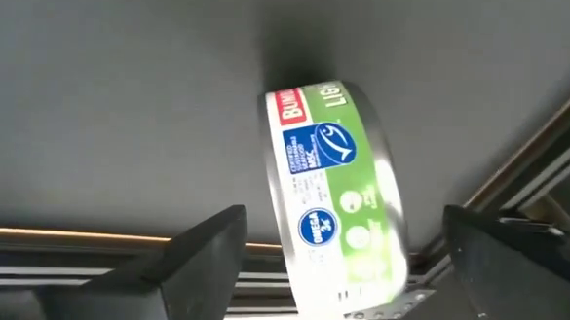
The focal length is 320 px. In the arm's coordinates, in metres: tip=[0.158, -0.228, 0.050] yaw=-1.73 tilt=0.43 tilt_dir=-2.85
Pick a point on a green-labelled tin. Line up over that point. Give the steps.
Green-labelled tin: at (336, 196)
Spot straight below the gripper: (343, 216)
Error right in the image ~ -0.003 m
Error up in the image ~ 0.012 m
Image right, in the arm's axes = (cos(yaw), sin(yaw)) = (cos(-1.73), sin(-1.73)) = (-0.159, -0.987)
Image up, in the arm's axes = (-sin(yaw), cos(yaw)) = (0.987, -0.159)
Move = error right * image right + error up * image up = -0.003 * (-0.159, -0.987) + 0.012 * (0.987, -0.159) = (0.012, 0.001) m
Goal = tip + move = (0.158, -0.228) + (0.012, 0.001) = (0.170, -0.227) m
Distance to move = sqrt(0.012**2 + 0.001**2) = 0.012 m
Already lined up (within 0.02 m)? 0.012 < 0.02, so yes
